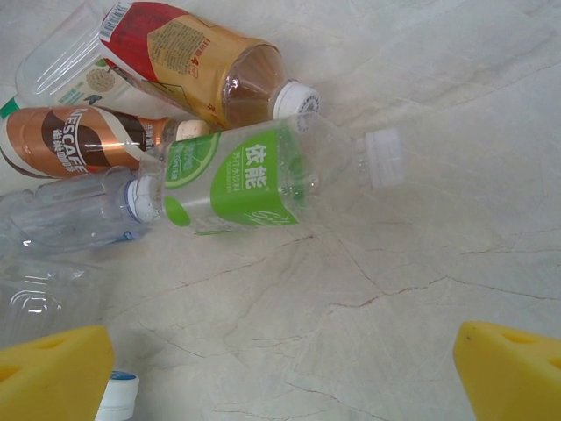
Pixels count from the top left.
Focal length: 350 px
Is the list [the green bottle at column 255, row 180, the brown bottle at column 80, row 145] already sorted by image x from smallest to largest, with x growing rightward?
no

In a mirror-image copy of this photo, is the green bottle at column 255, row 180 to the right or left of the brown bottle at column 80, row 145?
left

